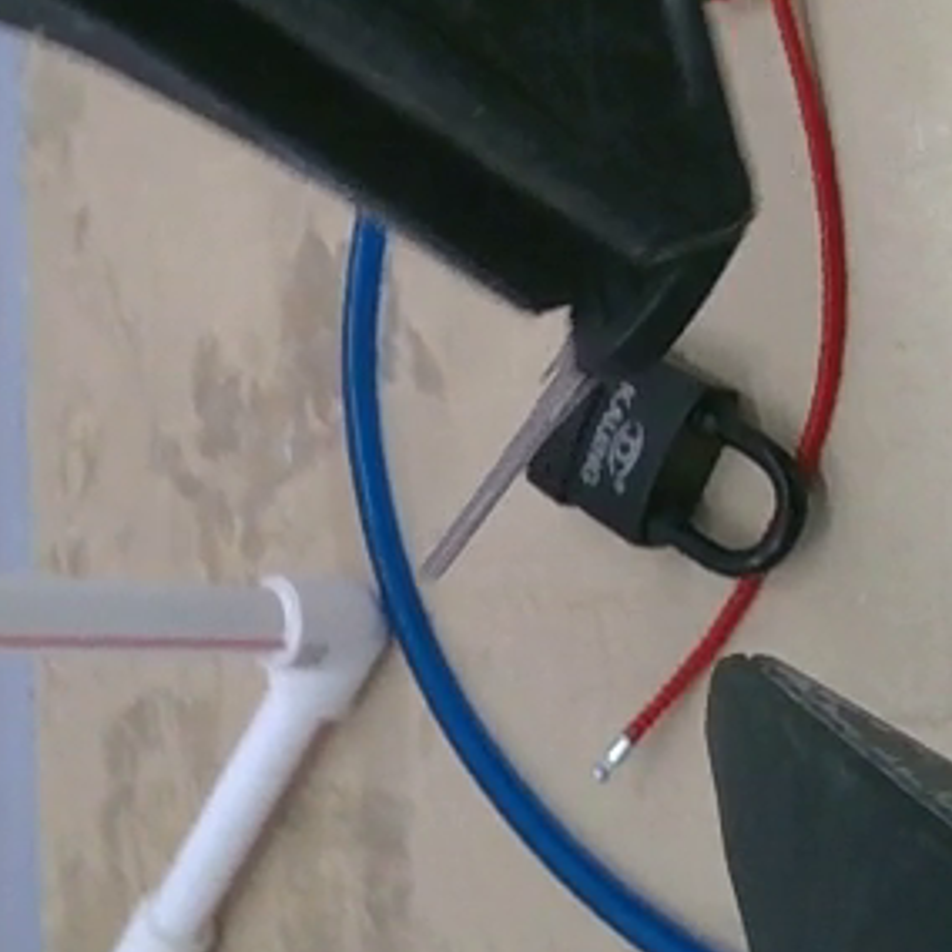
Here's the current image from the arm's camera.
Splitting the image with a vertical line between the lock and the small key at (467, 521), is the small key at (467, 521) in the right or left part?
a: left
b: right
a
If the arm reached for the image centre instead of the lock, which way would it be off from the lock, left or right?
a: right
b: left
b
